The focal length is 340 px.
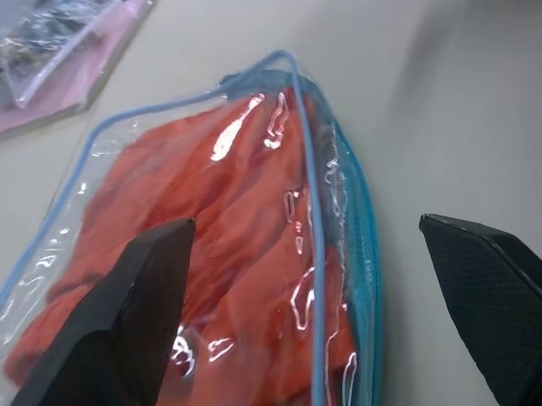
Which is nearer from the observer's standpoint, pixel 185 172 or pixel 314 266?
pixel 314 266

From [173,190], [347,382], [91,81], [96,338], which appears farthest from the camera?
[91,81]

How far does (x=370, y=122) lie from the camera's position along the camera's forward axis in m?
0.197

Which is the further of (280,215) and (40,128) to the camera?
(40,128)

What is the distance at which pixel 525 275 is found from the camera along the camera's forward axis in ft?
0.205

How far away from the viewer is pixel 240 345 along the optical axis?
0.108 metres

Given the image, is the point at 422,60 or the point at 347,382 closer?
the point at 347,382

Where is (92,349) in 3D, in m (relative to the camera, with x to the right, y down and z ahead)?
(-0.029, 0.024, 0.055)

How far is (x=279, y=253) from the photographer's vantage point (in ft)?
0.397

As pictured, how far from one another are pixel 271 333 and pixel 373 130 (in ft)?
0.435

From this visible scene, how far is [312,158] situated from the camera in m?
0.151

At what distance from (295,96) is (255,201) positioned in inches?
2.45

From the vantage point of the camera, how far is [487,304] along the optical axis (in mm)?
71

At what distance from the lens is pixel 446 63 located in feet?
0.665

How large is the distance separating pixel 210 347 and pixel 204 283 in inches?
0.94

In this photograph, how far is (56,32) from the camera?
45.5 centimetres

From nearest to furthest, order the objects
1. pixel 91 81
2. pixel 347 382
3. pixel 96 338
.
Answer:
pixel 96 338
pixel 347 382
pixel 91 81

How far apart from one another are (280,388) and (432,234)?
6.4cm

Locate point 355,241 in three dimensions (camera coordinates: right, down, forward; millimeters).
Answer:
(34, 15, 134)

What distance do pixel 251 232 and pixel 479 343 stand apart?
83mm

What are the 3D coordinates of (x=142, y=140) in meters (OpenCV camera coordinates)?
(-0.081, -0.041, 0.211)

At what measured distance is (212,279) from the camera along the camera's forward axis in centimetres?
12.7
